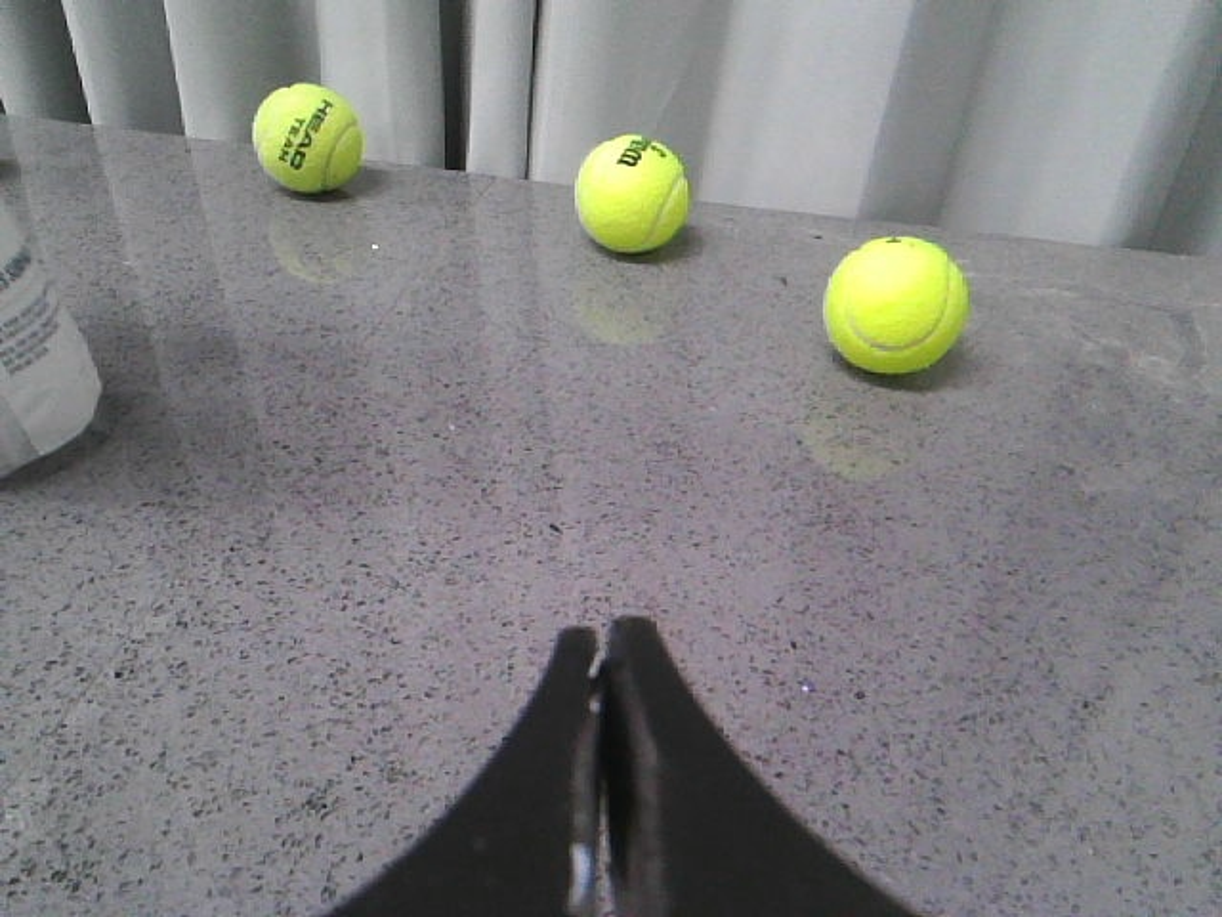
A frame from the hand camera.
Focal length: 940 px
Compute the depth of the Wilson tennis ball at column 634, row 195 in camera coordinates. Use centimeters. 53.7 centimeters.
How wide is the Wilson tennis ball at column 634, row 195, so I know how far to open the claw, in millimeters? 66 millimeters.
